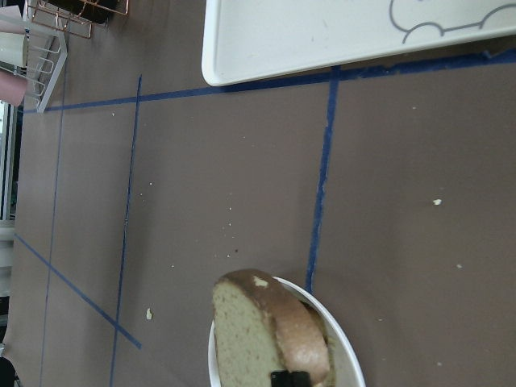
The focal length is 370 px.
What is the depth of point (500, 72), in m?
0.256
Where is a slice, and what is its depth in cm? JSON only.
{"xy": [255, 344], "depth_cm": 27.0}
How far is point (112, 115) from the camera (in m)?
0.714
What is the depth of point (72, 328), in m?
0.819
